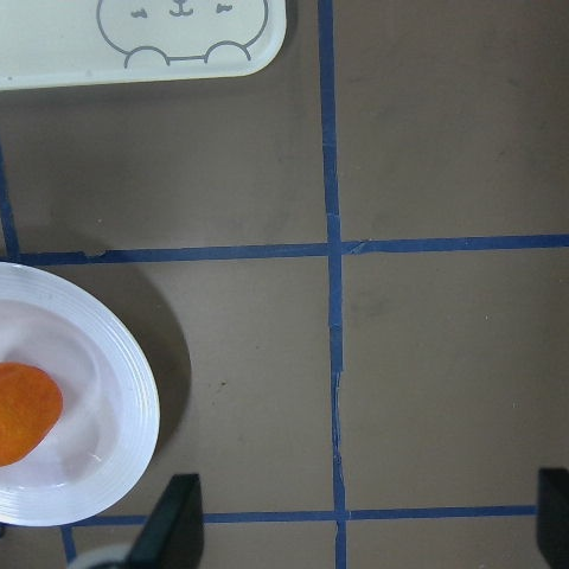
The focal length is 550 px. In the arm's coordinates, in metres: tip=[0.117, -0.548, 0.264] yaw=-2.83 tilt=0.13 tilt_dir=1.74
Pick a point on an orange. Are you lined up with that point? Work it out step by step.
Orange: at (5, 409)
Spot straight below the gripper: (348, 282)
Offset right in the image: about -0.241 m
Offset up in the image: about -0.075 m
Image right, in the arm's axes = (cos(yaw), sin(yaw)) = (cos(-2.83), sin(-2.83)) = (-0.952, -0.307)
Image up, in the arm's axes = (-sin(yaw), cos(yaw)) = (0.307, -0.952)
Move = offset right * image right + offset up * image up = -0.241 * (-0.952, -0.307) + (-0.075) * (0.307, -0.952) = (0.206, 0.145) m
Target = tip + move = (0.117, -0.548) + (0.206, 0.145) = (0.323, -0.403) m
Distance to move = sqrt(0.206^2 + 0.145^2) = 0.252 m
Lined up (within 0.02 m)? 0.252 >= 0.02, so no
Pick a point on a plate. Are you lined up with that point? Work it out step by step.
Plate: at (7, 313)
Spot straight below the gripper: (348, 282)
Offset right in the image: about -0.258 m
Offset up in the image: about -0.018 m
Image right, in the arm's axes = (cos(yaw), sin(yaw)) = (cos(-2.83), sin(-2.83)) = (-0.952, -0.307)
Image up, in the arm's axes = (-sin(yaw), cos(yaw)) = (0.307, -0.952)
Move = offset right * image right + offset up * image up = -0.258 * (-0.952, -0.307) + (-0.018) * (0.307, -0.952) = (0.240, 0.096) m
Target = tip + move = (0.117, -0.548) + (0.240, 0.096) = (0.357, -0.452) m
Distance to move = sqrt(0.240^2 + 0.096^2) = 0.258 m
Lined up (within 0.02 m)? 0.258 >= 0.02, so no
